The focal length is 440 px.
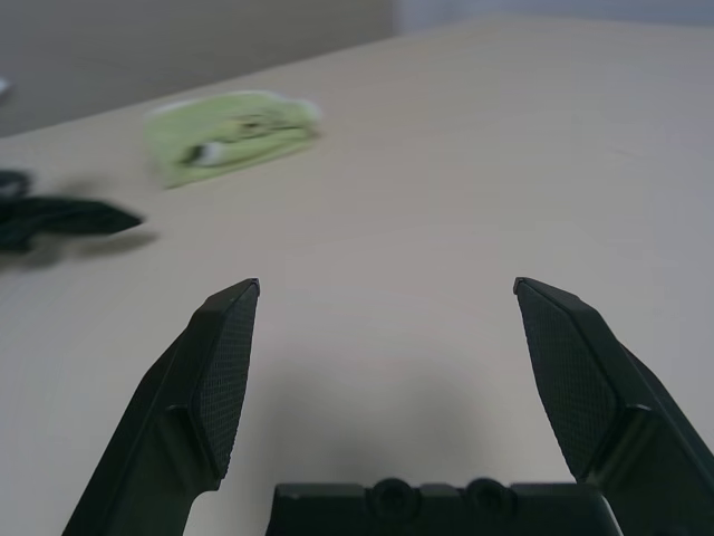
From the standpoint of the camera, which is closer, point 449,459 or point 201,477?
point 201,477

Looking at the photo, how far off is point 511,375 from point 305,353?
0.347 feet

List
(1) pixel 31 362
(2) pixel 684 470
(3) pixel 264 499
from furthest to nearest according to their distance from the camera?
(1) pixel 31 362 → (3) pixel 264 499 → (2) pixel 684 470

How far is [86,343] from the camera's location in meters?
0.260

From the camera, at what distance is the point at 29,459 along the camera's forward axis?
0.678 ft

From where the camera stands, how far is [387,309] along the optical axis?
254 millimetres

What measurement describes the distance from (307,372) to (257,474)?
5.5cm

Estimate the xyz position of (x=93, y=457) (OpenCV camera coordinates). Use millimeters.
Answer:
(-120, 88, 203)

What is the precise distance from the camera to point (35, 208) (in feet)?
1.088

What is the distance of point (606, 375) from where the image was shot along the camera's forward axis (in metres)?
0.080

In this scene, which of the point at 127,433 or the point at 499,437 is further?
the point at 499,437

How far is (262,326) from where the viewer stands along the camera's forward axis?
0.843ft

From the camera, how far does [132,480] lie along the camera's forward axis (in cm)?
6.8

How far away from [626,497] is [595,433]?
0.040 ft

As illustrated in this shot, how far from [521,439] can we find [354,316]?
10.7cm

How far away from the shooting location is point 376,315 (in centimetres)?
25.2

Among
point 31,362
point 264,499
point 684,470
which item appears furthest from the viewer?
point 31,362

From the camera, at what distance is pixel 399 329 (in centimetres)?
24.2

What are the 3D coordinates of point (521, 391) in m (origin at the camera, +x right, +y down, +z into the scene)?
(0.081, 0.058, 0.207)

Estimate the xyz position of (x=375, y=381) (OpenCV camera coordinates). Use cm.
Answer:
(1.3, 5.7, 22.0)

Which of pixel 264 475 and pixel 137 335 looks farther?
pixel 137 335

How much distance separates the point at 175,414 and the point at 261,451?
132 millimetres

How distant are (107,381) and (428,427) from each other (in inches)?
6.74
